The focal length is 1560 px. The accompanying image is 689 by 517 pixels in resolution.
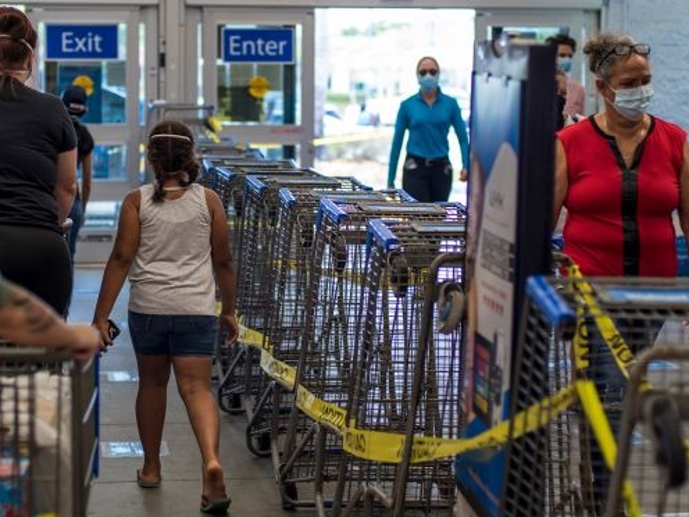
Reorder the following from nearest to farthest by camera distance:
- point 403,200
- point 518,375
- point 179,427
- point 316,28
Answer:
point 518,375
point 403,200
point 179,427
point 316,28

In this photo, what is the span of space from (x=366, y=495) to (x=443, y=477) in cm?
29

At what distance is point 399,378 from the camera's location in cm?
544

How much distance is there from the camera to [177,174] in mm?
5959

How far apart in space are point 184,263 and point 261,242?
1.20 m

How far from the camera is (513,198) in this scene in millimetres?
3465

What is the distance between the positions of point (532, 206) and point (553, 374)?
0.37 metres

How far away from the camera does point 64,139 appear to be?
554cm

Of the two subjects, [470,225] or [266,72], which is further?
[266,72]

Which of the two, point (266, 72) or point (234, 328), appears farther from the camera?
point (266, 72)

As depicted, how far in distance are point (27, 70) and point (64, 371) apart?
2259mm

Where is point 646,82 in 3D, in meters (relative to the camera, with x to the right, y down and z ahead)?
(0.94, -0.55, 4.89)

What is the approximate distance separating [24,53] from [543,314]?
9.07ft

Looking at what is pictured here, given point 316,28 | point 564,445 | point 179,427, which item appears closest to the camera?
point 564,445

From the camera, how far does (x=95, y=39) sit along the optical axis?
1377 cm

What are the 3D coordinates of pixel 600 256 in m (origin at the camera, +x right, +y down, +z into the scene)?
(0.81, -0.01, 4.93)

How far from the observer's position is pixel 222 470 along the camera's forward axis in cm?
639

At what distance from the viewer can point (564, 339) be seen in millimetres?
3225

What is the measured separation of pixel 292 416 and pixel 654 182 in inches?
73.5

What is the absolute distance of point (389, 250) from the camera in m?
4.58

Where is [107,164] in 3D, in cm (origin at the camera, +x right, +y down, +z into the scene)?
(-215, -85, 1406)

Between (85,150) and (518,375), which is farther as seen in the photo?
(85,150)

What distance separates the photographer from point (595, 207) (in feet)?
16.1
